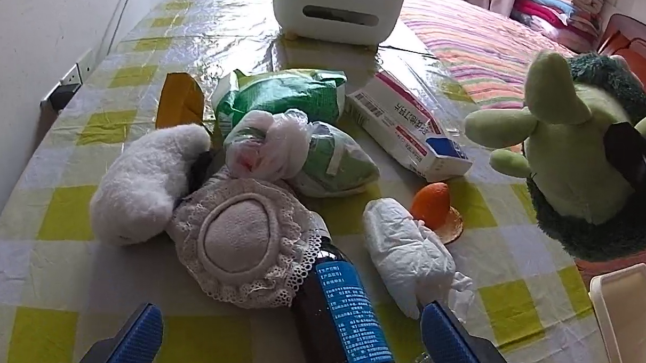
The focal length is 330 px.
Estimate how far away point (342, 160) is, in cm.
23.1
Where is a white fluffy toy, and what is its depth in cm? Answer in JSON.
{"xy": [133, 203], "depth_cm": 16.4}
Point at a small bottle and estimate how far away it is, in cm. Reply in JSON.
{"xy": [347, 352], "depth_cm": 13.9}
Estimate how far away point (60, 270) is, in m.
0.190
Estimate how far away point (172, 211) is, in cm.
18.6
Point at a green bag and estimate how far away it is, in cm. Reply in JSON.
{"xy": [317, 93], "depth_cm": 25.6}
